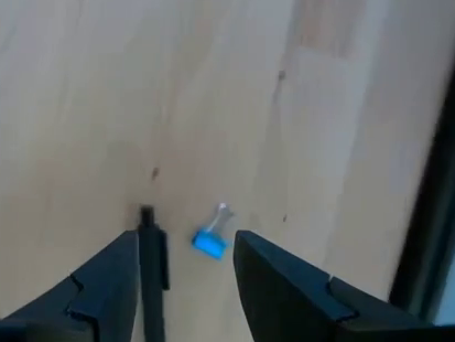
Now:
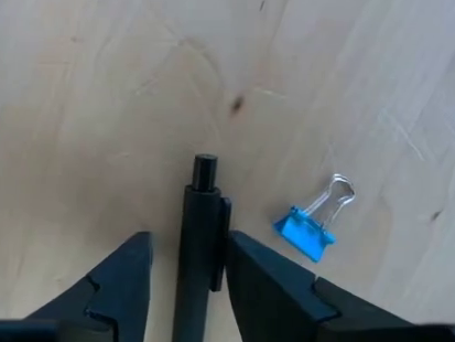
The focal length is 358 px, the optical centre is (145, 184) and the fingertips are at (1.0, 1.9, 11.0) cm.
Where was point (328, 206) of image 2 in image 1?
[221, 224]
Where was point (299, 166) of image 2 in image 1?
[198, 202]
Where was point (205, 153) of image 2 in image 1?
[145, 205]
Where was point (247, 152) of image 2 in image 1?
[166, 199]
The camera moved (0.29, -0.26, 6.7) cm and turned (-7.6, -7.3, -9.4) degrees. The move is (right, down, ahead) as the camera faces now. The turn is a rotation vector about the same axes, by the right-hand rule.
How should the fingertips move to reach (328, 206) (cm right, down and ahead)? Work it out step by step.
Match in image 1: (221, 224)
Lens distortion: small
Corrected for the turn = (221, 224) rotated by (7.6, 7.3, 9.4) degrees = (265, 193)
Parallax in x = 265 - 328 = -63 px
Pixels from centre = 265 - 145 = 120 px
Depth = (focal length × move right - pixels from centre × move ahead) / parallax = (358 × 0.29 - 120 × 6.7) / (-63) = (103.82 - 804) / (-63) = -700.18 / (-63) = 11.1 cm
Right of the camera = (x - centre x) × depth / focal length = (328 - 145) × 11.1 / 358 = 5.7 cm
Down from the camera = (y - centre y) × depth / focal length = (206 - 184) × 11.1 / 358 = 0.7 cm
From the fingertips = (right, down, depth) - fingertips = (5.7, 0.7, 11.1) - (1.0, 1.9, 11.0) = (4.7, -1.2, 0.1) cm
If I closed now, would that point be between the fingertips? maybe
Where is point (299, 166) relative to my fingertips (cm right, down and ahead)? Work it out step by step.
Match in image 1: (198, 202)
Lens distortion: small
Corrected for the turn = (198, 202) rotated by (7.6, 7.3, 9.4) degrees = (246, 167)
Parallax in x = 246 - 299 = -53 px
Pixels from centre = 246 - 145 = 101 px
Depth = (focal length × move right - pixels from centre × move ahead) / parallax = (358 × 0.29 - 101 × 6.7) / (-53) = (103.82 - 676.7) / (-53) = -572.88 / (-53) = 10.8 cm
Right of the camera = (x - centre x) × depth / focal length = (299 - 145) × 10.8 / 358 = 4.6 cm
Down from the camera = (y - centre y) × depth / focal length = (166 - 184) × 10.8 / 358 = -0.5 cm
From the fingertips = (right, down, depth) - fingertips = (4.6, -0.5, 10.8) - (1.0, 1.9, 11.0) = (3.6, -2.4, -0.2) cm
If I closed now, would that point be between the fingertips? no
